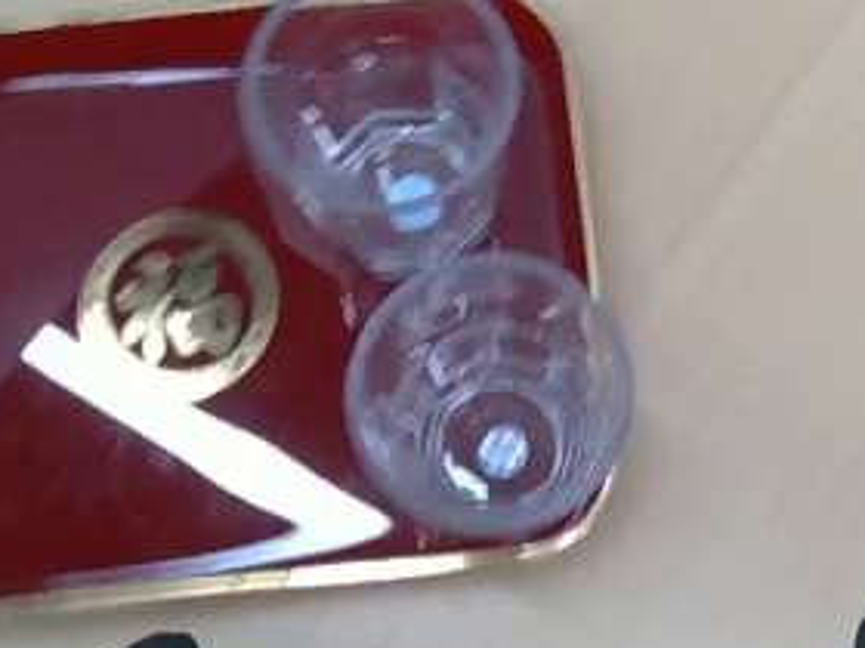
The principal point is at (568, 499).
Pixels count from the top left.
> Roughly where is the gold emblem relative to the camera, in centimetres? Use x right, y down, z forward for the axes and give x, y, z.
[-10.8, -5.6, 34.0]
